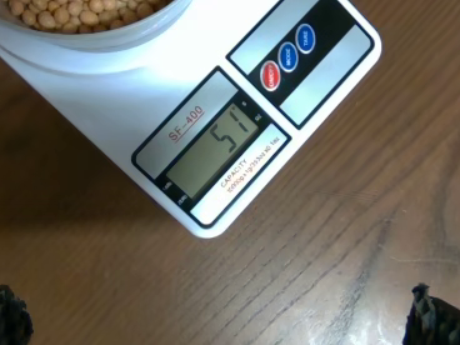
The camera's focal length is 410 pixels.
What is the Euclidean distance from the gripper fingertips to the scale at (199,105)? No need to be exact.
14 cm
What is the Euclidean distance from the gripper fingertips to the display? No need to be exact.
13 cm
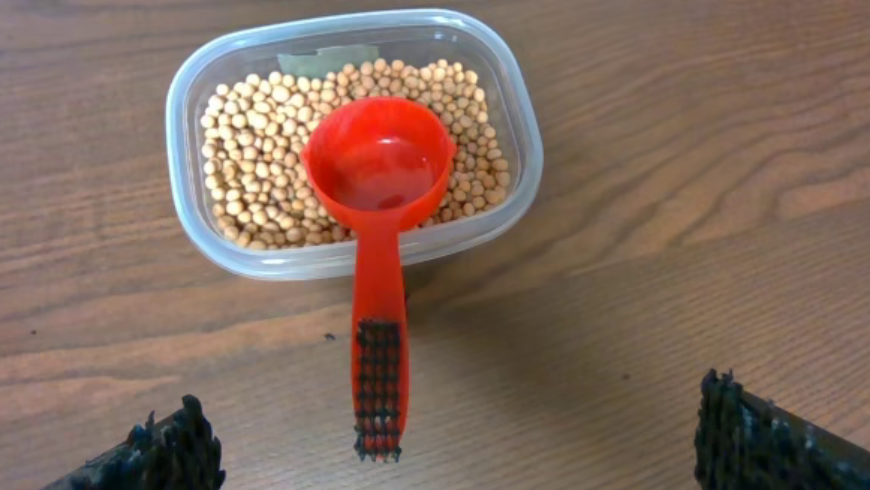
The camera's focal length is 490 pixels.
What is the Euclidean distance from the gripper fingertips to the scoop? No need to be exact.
17 cm
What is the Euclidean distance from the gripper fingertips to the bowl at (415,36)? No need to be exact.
20 cm
